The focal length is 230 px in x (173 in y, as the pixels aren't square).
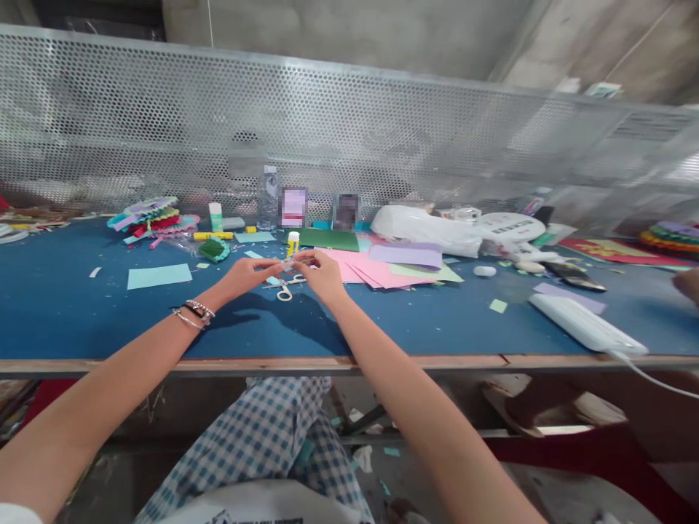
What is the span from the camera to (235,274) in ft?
1.01

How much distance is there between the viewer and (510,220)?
32.81 inches

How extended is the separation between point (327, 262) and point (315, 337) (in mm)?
150

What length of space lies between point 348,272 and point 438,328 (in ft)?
0.69

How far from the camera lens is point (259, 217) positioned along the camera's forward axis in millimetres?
674

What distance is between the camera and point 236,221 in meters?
0.62

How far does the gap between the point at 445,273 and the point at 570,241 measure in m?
0.79

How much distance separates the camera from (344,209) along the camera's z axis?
0.76 meters

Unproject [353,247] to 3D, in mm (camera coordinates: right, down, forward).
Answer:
(6, -53, 668)

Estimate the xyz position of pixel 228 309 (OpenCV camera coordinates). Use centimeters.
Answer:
(-20.0, 10.7, 34.6)

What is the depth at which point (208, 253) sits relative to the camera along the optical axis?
46.0 cm

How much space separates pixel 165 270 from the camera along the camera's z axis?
1.252ft

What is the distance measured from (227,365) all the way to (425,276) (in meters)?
0.47

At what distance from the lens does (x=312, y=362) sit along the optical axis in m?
0.30

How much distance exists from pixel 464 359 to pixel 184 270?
520 millimetres

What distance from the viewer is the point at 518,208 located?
918mm

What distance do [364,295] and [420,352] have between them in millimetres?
147

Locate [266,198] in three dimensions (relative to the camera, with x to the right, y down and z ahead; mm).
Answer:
(-249, -256, 652)
